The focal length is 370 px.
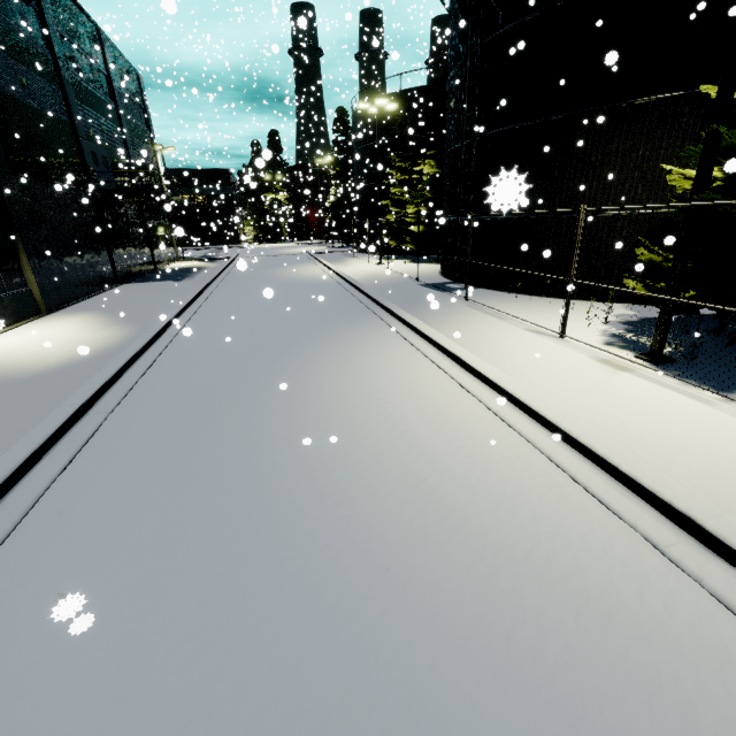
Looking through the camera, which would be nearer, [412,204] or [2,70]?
[2,70]

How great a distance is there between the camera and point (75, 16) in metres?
20.8

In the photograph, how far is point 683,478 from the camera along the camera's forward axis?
4672 mm

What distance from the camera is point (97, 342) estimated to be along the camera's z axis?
11.8m

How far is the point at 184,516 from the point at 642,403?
7.11 metres

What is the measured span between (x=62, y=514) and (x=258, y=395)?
136 inches

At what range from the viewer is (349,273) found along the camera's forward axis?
25.2 meters

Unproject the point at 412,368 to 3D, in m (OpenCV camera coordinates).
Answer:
(0.99, 0.01, 8.24)

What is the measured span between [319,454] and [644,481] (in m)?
3.97

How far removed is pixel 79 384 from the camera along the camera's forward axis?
8.62 m

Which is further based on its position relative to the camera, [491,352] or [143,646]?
[491,352]

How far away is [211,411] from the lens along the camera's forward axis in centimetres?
671

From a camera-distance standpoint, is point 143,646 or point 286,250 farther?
point 286,250

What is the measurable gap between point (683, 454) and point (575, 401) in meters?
2.08

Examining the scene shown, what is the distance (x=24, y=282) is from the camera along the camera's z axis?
14.0 m

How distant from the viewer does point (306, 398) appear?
703 centimetres

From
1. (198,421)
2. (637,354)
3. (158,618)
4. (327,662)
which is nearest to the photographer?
(327,662)

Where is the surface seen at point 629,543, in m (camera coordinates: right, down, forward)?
(2.64, 1.77, 3.71)

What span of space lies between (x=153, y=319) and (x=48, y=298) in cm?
438

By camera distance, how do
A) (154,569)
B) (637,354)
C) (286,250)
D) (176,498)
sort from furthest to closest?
1. (286,250)
2. (637,354)
3. (176,498)
4. (154,569)

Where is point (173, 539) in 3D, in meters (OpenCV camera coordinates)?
(-2.08, 1.84, 3.93)

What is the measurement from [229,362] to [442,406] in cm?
541

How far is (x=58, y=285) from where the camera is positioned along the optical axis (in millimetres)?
15906
